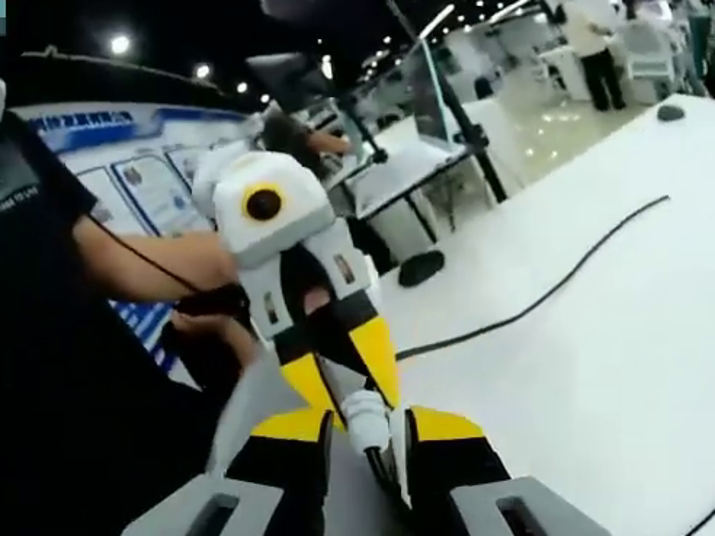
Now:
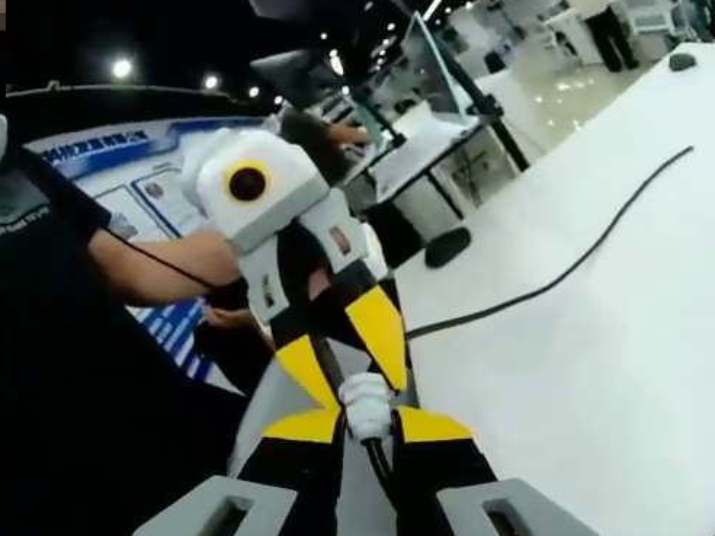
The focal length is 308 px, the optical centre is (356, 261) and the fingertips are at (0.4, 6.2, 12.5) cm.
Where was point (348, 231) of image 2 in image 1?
[351, 261]
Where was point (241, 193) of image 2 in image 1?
[257, 213]
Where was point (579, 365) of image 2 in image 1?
[540, 393]
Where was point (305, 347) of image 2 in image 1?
[310, 365]
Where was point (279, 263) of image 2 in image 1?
[282, 282]
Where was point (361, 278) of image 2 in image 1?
[362, 306]
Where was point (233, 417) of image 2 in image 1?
[210, 419]
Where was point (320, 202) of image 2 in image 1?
[326, 229]
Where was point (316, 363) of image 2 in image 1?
[319, 380]
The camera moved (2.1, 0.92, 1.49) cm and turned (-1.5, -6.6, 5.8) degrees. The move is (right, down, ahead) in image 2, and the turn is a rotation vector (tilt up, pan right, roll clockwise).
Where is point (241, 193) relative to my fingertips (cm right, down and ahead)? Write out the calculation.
Same point in image 1: (257, 213)
Lens distortion: small
Without the rotation = (257, 213) rotated by (1.5, 6.6, -5.8) degrees = (290, 215)
Shift in x = 290 - 241 = 49 px
Pixels from centre = 290 - 356 = -66 px
Depth = (focal length * move right - pixels from centre * move ahead) / shift = (308 * 2.1 - (-66) * 1.49) / 49 = (646.8 - (-98.34)) / 49 = 745.14 / 49 = 15.2 cm
Right of the camera ≈ -6.1 cm
Down from the camera ≈ -3.6 cm
From the fingertips = (right, down, depth) - fingertips = (-6.1, -3.6, 15.2) - (0.4, 6.2, 12.5) = (-6.5, -9.8, 2.7) cm
Would closing now pinch that exact spot? no
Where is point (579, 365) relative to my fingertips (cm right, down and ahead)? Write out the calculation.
Same point in image 1: (540, 393)
Lens distortion: too large to triangulate
Estimated depth ≈ 22.5 cm
Right of the camera ≈ 21.2 cm
Down from the camera ≈ 9.8 cm
From the fingertips = (right, down, depth) - fingertips = (21.2, 9.8, 22.5) - (0.4, 6.2, 12.5) = (20.8, 3.6, 10.0) cm
Would closing now pinch that exact spot? no
